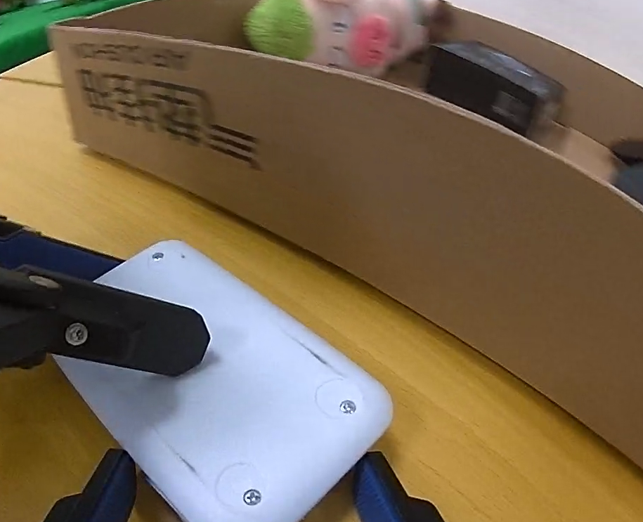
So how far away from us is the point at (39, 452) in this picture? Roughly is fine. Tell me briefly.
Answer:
110 mm or so.
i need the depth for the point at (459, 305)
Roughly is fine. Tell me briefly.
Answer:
Roughly 149 mm from the viewpoint.
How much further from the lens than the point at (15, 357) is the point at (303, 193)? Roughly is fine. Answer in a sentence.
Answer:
I'd say 101 mm.
